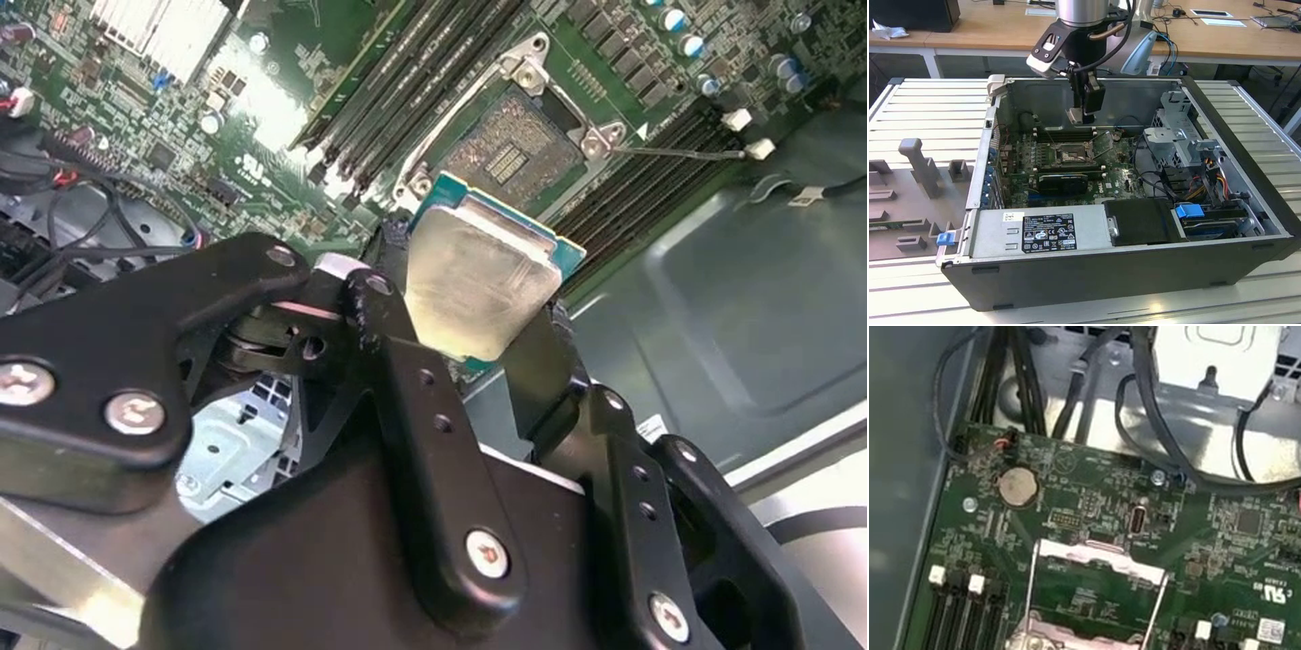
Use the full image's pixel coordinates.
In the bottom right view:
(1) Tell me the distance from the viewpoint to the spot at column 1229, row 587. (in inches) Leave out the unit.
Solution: 11.4
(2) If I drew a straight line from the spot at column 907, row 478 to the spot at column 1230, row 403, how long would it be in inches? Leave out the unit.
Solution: 5.7
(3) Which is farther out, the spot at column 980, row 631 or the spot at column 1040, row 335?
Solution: spot at column 1040, row 335
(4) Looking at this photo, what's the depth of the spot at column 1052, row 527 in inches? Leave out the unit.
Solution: 11.8
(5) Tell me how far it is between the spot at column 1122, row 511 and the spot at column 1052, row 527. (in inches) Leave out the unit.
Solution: 1.5
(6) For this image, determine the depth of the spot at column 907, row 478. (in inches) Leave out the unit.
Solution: 10.3
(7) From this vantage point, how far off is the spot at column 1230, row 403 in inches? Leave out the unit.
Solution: 9.1
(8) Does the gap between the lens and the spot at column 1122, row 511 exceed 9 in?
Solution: yes
